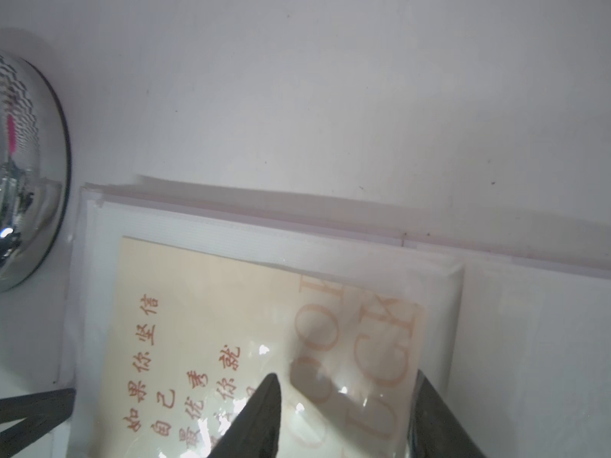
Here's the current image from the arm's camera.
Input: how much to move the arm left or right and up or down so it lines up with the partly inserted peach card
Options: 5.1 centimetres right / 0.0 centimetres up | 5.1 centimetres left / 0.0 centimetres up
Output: 5.1 centimetres left / 0.0 centimetres up
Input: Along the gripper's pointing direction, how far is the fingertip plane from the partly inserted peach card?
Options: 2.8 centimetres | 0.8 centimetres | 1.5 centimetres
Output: 2.8 centimetres
